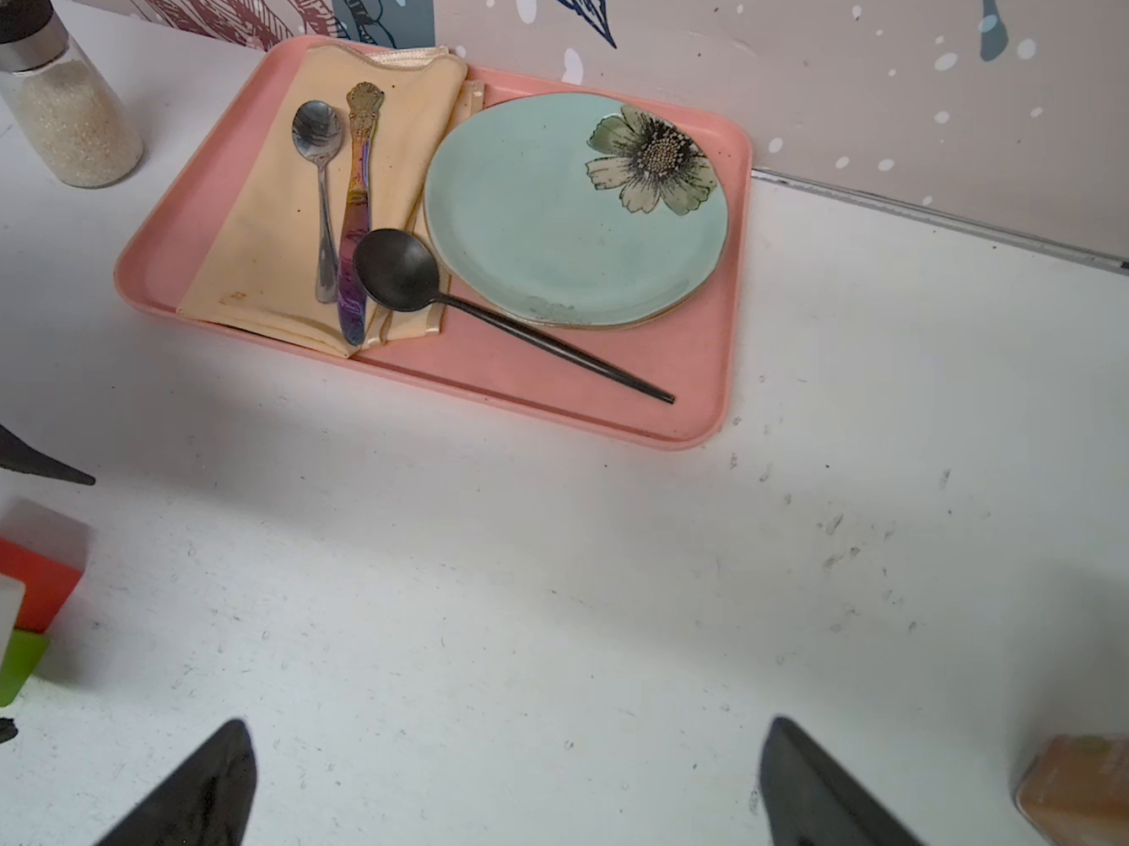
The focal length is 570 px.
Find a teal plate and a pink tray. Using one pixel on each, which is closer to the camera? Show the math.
Teal plate: pixel (561, 181), depth ≈ 39.8 cm
Pink tray: pixel (674, 350), depth ≈ 34.7 cm
Compare the depths: 34.7 < 39.8
Closer: pink tray
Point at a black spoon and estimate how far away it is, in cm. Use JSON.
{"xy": [398, 272], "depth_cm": 35.0}
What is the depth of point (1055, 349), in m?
0.36
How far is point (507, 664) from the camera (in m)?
0.27
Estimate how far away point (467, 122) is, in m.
0.40
